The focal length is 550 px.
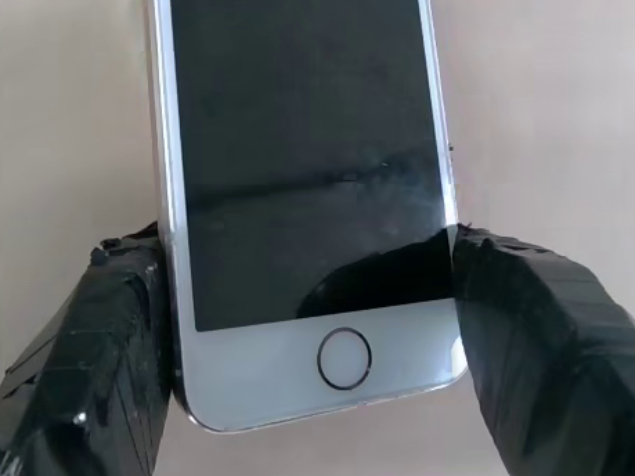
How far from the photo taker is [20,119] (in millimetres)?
103

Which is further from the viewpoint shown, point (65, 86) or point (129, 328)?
point (65, 86)

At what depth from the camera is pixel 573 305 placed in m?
0.070

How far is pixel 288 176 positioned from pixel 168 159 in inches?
0.80

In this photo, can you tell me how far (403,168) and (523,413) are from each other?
4.3 centimetres

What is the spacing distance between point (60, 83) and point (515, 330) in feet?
0.307

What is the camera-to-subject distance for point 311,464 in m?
0.095

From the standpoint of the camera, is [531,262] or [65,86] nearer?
[531,262]

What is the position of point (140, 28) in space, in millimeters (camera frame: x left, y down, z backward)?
(36, -43, -107)

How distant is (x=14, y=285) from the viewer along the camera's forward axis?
0.322 ft

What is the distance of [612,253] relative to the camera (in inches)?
4.62

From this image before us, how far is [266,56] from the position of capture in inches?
3.64

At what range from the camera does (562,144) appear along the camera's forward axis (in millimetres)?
119

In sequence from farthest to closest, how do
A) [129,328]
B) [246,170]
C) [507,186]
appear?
1. [507,186]
2. [246,170]
3. [129,328]

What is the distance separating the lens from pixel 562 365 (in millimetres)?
67

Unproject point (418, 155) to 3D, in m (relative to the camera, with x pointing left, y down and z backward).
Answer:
(-0.018, -0.015, -0.099)

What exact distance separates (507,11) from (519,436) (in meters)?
0.089

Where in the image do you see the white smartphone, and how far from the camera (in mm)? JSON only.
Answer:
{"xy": [296, 110], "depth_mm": 93}
